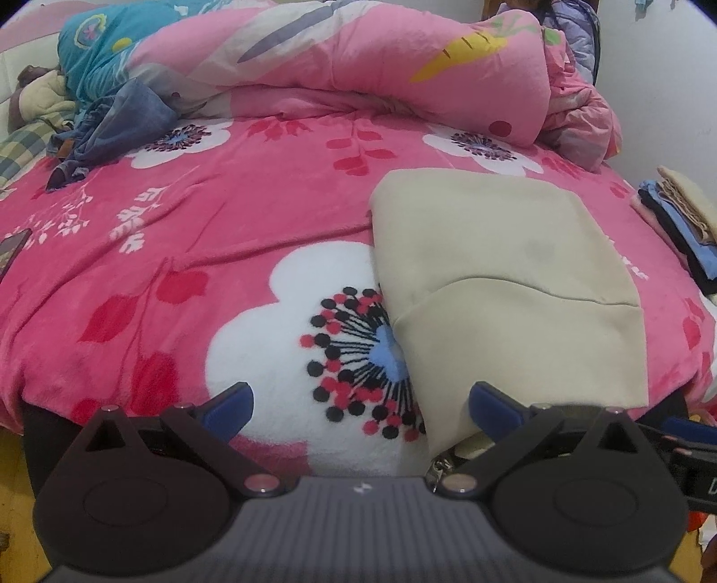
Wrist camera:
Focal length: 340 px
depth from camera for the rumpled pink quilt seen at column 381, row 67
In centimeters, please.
49.6
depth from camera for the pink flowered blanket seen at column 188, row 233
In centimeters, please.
29.5
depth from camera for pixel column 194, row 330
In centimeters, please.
21.2
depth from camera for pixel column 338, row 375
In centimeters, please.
21.1
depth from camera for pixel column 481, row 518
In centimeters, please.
4.9
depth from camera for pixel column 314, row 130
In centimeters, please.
54.0
